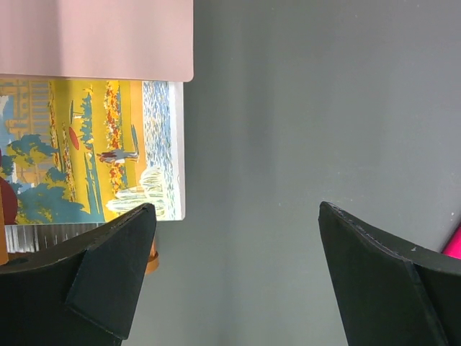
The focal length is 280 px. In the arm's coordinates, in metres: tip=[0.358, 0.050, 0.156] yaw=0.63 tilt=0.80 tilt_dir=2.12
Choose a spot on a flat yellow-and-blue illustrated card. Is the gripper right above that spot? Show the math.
Flat yellow-and-blue illustrated card: pixel (94, 148)
Where the gripper would land: (226, 182)
Gap right in the picture ~ -0.109 m
Gap up in the picture ~ 0.035 m
Picture right, in the arm's axes = (cos(yaw), sin(yaw)) = (cos(0.63), sin(0.63)) = (0.808, 0.589)
Picture up, in the arm's axes = (-sin(yaw), cos(yaw)) = (-0.589, 0.808)
Move = gap right * picture right + gap up * picture up = -0.109 * (0.808, 0.589) + 0.035 * (-0.589, 0.808) = (-0.109, -0.036) m
Goal = tip + move = (0.358, 0.050) + (-0.109, -0.036) = (0.249, 0.014) m
Length of the move = sqrt((-0.109)**2 + (-0.036)**2) = 0.115 m
Lined up (within 0.02 m)? 0.115 >= 0.02, so no
